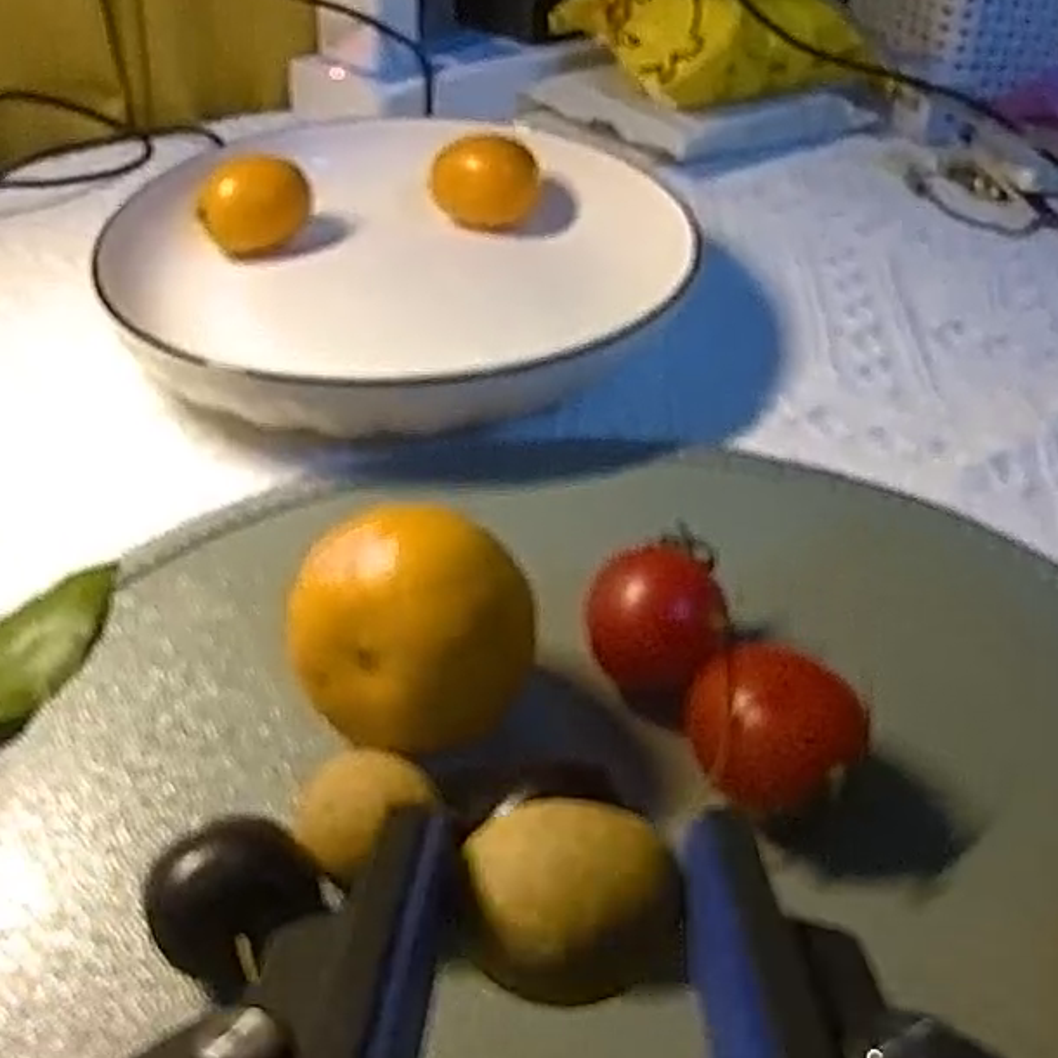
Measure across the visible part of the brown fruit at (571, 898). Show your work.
Actual span: about 2.5 cm
Endpoints: (563, 795), (580, 1004)
Span in pixels = sqrt((580 - 563)^2 + (1004 - 795)^2) = 210 px
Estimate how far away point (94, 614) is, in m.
0.210
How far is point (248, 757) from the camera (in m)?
0.189
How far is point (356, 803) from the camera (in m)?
0.160
